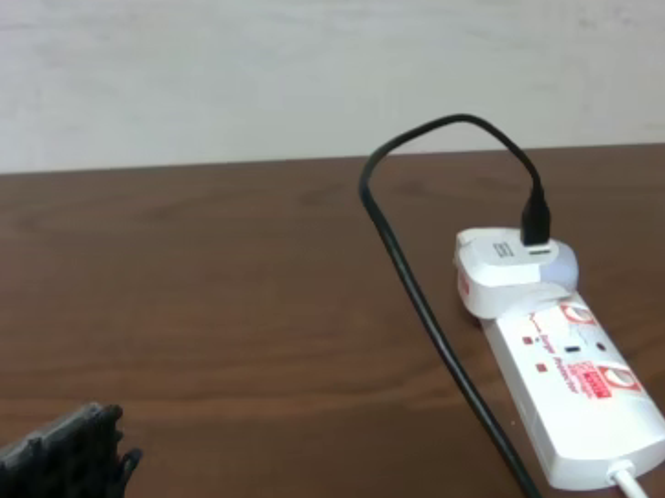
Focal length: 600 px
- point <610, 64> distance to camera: 581 millimetres.
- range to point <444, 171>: 571 millimetres.
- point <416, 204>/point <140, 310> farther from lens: Point <416, 204>.
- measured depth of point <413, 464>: 286 millimetres.
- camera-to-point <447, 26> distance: 557 millimetres.
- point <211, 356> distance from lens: 365 millimetres.
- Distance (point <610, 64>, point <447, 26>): 179 millimetres.
